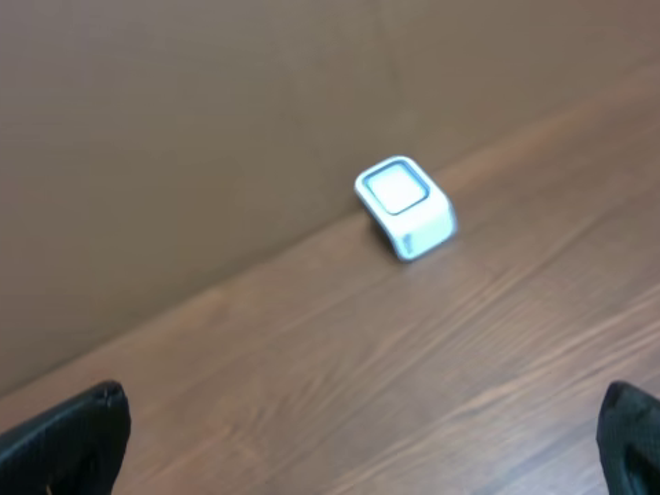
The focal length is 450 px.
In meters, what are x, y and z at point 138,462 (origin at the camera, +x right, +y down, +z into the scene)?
(-0.217, 0.245, 0.516)

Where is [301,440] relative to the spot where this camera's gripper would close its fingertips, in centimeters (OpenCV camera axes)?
(-3.3, 16.8, 37.2)

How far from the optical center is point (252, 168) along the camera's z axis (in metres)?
0.65

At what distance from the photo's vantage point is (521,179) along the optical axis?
0.65 metres

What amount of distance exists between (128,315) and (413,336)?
451 mm

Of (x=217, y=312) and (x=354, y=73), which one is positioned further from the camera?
(x=217, y=312)

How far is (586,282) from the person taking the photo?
1.601 feet

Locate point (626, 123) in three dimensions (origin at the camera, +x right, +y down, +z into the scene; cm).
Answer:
(46.2, -19.4, 66.6)

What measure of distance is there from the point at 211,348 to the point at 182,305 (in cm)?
12.0

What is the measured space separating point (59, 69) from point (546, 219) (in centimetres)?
61.5

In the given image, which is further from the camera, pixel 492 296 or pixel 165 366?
pixel 165 366

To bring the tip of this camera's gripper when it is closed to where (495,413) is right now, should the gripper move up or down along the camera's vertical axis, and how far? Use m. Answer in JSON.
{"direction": "down", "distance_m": 0.125}

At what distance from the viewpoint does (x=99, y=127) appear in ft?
1.83

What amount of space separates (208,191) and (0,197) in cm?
24.5

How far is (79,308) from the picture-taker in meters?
0.68

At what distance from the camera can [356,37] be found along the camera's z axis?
0.60 m

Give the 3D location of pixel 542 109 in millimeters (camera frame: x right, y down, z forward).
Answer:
(370, -240, 754)

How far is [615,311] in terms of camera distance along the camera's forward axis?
45.0 centimetres

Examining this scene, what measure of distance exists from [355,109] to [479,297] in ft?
1.06

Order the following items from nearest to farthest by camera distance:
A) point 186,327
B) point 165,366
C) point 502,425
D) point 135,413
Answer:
1. point 502,425
2. point 135,413
3. point 165,366
4. point 186,327

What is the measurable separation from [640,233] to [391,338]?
12.78 inches

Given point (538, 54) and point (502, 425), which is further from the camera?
point (538, 54)

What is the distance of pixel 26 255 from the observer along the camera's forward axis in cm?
61.3

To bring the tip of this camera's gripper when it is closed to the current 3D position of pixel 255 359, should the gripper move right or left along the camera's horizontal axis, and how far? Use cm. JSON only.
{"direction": "left", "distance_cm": 9.9}

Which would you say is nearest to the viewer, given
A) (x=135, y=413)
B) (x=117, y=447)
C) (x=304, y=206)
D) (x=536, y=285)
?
(x=117, y=447)

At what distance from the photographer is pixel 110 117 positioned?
0.56 meters

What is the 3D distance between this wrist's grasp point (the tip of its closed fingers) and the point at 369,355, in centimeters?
43.4
